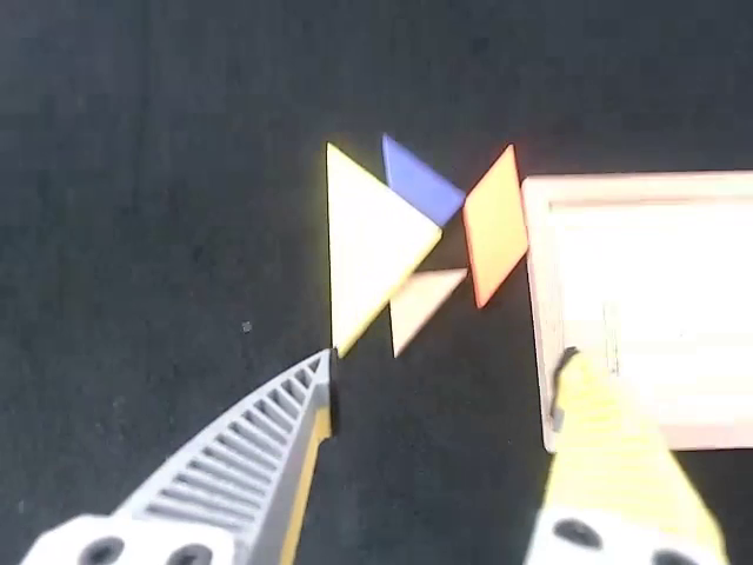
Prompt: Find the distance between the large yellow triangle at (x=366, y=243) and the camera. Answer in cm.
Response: Looks like 23.5 cm.

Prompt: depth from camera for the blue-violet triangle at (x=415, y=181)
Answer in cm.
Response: Estimated at 24.1 cm.

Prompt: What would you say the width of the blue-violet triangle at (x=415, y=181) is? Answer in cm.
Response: Maybe 1.9 cm.

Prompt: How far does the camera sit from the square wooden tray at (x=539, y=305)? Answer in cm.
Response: Around 22.8 cm.

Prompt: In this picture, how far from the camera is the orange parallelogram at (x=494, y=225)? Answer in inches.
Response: Looks like 9.3 in.

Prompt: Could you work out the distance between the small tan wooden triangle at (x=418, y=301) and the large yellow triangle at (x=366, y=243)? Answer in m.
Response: I'd say 0.034 m.

